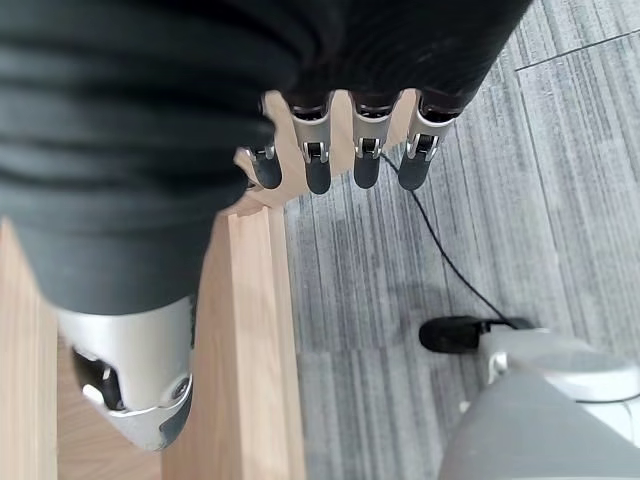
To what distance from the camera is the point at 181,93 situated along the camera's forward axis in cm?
4.5

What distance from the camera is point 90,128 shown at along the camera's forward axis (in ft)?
0.135

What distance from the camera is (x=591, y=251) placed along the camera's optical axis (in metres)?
0.511

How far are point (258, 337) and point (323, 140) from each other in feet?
1.829

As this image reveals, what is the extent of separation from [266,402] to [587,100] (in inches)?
31.63

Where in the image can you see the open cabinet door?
(255, 331)

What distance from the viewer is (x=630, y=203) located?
49.6cm

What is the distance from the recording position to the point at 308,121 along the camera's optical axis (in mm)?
144

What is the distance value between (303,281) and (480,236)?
1.194 feet

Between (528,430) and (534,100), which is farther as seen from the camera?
(534,100)

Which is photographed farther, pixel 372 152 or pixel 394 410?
pixel 394 410

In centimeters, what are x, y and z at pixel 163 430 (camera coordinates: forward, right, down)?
(9.8, -4.4, 5.5)

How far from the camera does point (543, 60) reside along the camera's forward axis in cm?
56.5

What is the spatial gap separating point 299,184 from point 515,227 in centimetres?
41.0

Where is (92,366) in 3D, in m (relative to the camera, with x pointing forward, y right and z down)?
(0.064, -0.043, 0.023)

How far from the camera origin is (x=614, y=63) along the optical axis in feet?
1.706

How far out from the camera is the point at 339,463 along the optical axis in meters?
0.632

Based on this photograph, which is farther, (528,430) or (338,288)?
(338,288)
